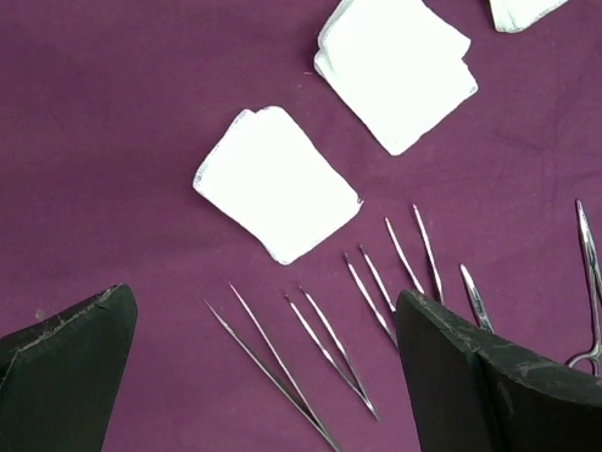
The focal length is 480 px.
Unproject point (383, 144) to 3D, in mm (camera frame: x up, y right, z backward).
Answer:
(41, 41, -244)

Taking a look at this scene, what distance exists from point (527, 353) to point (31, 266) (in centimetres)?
21.9

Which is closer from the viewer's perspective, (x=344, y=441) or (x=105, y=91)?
(x=105, y=91)

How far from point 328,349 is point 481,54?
0.571 ft

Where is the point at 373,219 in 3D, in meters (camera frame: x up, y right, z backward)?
(0.003, 0.038, -0.256)

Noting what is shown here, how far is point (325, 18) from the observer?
0.229m

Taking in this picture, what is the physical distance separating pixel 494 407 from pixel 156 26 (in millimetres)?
205

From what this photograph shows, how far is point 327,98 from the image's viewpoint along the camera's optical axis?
0.237 m

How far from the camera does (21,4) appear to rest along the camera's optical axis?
0.664 feet

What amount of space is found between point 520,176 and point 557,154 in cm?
2.4

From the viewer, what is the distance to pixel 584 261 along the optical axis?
28.8 cm

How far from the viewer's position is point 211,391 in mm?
257

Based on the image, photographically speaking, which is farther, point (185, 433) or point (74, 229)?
point (185, 433)

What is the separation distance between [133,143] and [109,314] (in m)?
0.118

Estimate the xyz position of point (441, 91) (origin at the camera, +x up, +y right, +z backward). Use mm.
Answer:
(64, 68, -236)

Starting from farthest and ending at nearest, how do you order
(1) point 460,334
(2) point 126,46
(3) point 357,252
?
(3) point 357,252, (2) point 126,46, (1) point 460,334

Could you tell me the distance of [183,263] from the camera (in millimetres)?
240

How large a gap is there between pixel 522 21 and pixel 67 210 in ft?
0.782

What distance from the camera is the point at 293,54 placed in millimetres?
230

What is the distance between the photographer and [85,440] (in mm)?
111

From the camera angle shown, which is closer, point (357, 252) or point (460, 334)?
point (460, 334)

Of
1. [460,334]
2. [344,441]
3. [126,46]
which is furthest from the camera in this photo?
[344,441]

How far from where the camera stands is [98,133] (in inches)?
8.63
